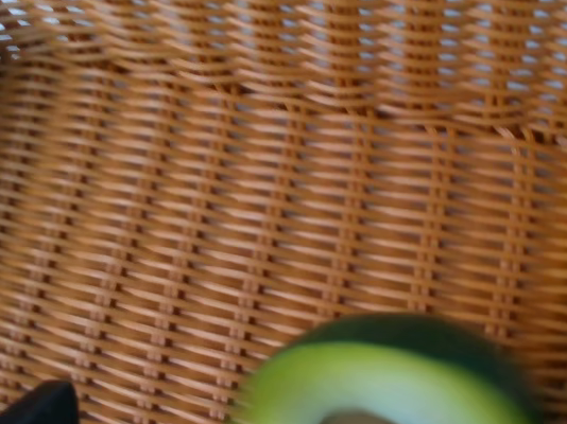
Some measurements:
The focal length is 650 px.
Q1. Can you see if the basket at 219,165 is left of the fingertips? (Y/N)
A1. Y

Q2. In the wrist cam view, is the basket at 219,165 up or down from where the gripper points, and by how much? No need to be exact. Reply in plain English.
A2. Move 4mm up.

Q3. What's the remaining forward stroke to the basket at 219,165? No need to be exact. Reply in plain English.
A3. It's 134mm.

